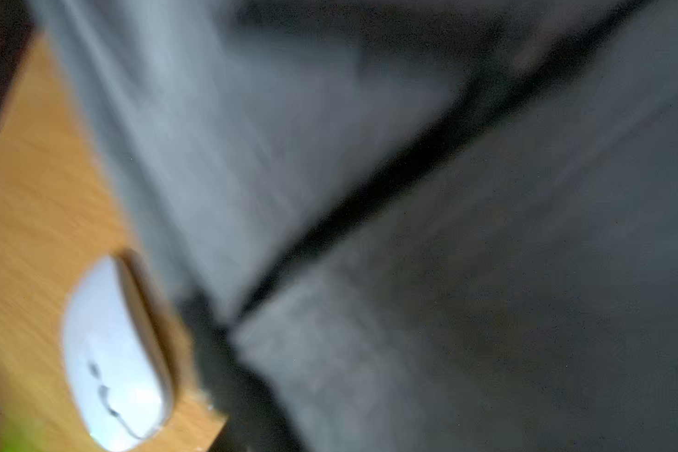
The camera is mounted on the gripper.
Operator: Relative to where the hand is now, is the mouse left or right? Answer in a sentence.
Robot: For the mouse, it's left.
Operator: Would a 14 centimetres advance of the TCP along its approach vector fall short of the mouse? (yes/no)
Robot: no
